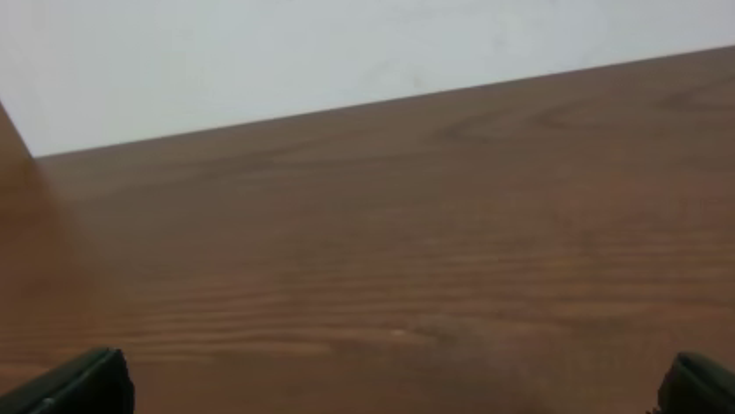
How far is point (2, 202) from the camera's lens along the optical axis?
63.1 cm

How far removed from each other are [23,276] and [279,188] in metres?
0.225

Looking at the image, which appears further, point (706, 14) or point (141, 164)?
point (141, 164)

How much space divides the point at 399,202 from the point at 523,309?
15.1 centimetres

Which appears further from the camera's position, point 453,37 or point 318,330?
point 453,37

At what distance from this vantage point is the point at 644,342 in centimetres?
29.1

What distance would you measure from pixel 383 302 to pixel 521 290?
86 mm

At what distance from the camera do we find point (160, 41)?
611 mm

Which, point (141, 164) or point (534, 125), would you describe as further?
point (141, 164)

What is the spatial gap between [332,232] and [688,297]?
24.4 centimetres

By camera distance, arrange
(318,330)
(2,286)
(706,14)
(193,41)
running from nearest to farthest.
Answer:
(318,330) → (2,286) → (706,14) → (193,41)

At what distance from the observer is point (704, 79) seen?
0.501 m

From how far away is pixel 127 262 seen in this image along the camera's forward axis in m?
0.472

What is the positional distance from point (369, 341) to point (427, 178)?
0.175 metres

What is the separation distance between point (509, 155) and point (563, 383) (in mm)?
229

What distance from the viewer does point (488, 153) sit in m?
0.481

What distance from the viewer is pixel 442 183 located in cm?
46.1

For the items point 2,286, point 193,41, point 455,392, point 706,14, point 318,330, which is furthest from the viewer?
point 193,41

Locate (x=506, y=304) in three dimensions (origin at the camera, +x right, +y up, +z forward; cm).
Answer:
(8.2, -5.7, 33.6)

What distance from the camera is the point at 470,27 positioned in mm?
565

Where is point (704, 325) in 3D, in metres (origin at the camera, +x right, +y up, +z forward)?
(0.175, -0.061, 0.290)

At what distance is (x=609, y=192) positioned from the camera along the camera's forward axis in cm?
40.0

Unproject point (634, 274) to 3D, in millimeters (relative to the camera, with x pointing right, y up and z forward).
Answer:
(157, -40, 331)
